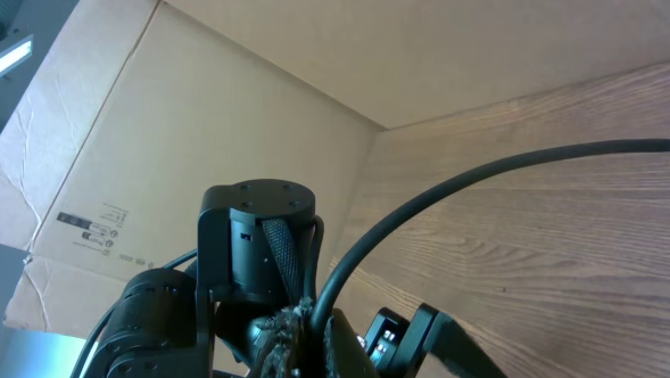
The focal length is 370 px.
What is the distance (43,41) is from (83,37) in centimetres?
280.9

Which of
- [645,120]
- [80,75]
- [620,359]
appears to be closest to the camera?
[620,359]

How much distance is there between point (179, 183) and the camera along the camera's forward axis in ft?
2.927

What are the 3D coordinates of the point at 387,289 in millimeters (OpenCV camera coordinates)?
(106, 205, 756)

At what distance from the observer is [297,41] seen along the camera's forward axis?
748 mm

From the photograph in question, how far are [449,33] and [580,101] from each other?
8.17 inches

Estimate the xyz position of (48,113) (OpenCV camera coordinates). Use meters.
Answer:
(-0.629, -0.166, 0.781)

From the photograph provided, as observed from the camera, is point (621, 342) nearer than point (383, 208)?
Yes

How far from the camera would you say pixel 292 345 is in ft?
0.230

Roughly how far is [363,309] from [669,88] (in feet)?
2.030

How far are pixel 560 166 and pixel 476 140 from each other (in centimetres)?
19.1

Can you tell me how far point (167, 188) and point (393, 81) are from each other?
581 mm

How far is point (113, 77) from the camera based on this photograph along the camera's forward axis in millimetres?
834

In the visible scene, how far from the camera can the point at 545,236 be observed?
19.60 inches

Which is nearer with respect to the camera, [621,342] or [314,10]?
[621,342]

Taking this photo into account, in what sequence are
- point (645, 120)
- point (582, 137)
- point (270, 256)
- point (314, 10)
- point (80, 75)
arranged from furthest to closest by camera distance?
point (80, 75)
point (314, 10)
point (582, 137)
point (645, 120)
point (270, 256)

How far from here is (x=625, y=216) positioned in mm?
423

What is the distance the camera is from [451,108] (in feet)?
2.512

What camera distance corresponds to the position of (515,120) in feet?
2.047

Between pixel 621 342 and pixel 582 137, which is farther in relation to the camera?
pixel 582 137

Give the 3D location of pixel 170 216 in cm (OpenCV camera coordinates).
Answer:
(-40.2, 6.8, 88.3)

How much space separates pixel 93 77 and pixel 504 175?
2.895 ft

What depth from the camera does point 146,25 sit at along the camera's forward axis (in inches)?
33.91
